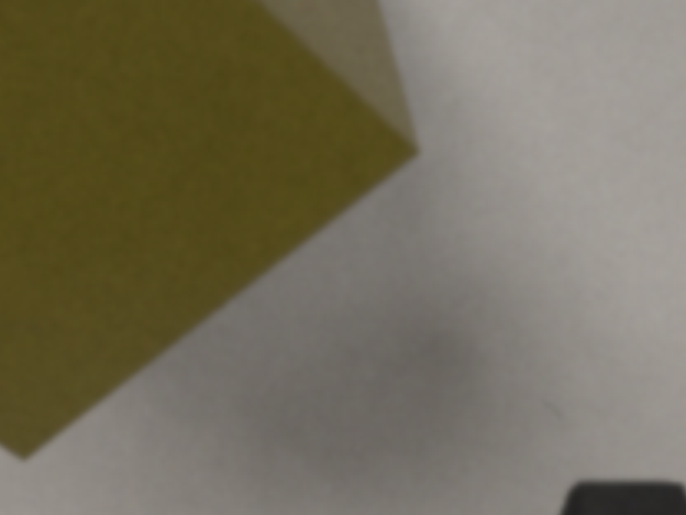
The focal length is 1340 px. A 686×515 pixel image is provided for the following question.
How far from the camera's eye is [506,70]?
0.364 feet

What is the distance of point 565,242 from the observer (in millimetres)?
122

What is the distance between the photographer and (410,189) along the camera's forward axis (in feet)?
0.38

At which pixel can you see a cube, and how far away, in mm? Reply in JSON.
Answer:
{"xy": [14, 84], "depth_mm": 69}

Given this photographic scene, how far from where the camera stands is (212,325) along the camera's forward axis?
4.83 inches
